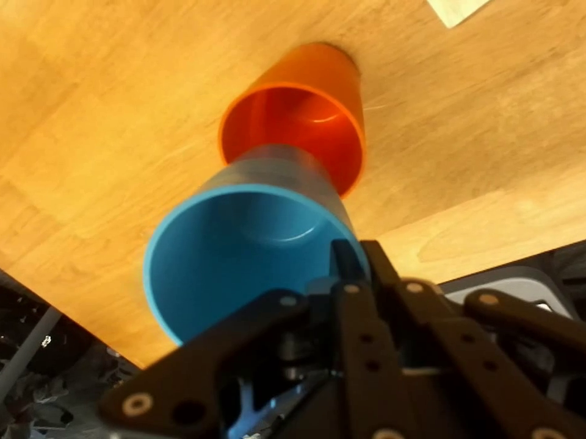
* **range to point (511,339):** 11.5 centimeters
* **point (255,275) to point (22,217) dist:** 34.9 centimeters
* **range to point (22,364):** 150.1 centimeters
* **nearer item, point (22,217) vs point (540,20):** point (540,20)
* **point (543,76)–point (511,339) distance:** 19.9 centimeters
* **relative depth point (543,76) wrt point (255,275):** 5.1 centimeters
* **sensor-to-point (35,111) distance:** 35.0 centimeters
